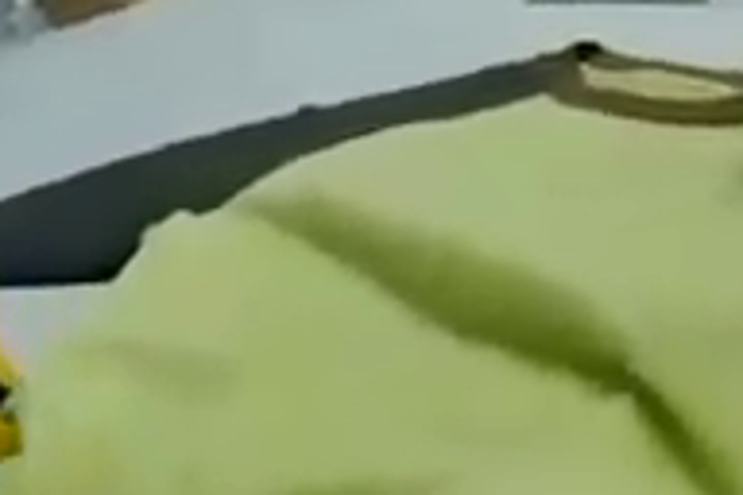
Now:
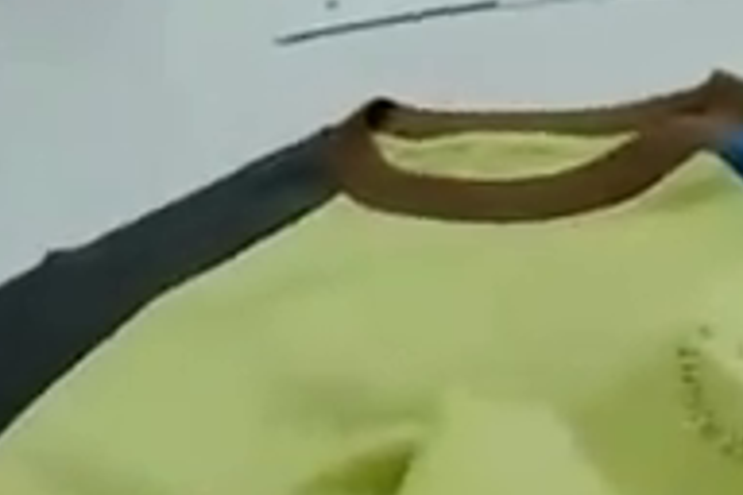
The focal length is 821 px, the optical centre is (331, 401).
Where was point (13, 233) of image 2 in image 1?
[264, 97]
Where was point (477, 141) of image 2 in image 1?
[656, 76]
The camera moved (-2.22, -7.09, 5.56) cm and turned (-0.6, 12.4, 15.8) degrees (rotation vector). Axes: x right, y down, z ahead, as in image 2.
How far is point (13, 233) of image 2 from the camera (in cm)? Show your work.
Match in image 1: (264, 97)
Lens distortion: too large to triangulate
Depth by eye: about 36.5 cm
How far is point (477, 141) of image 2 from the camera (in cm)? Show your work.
Match in image 1: (656, 76)
Lens distortion: too large to triangulate
Depth by eye: about 25.2 cm
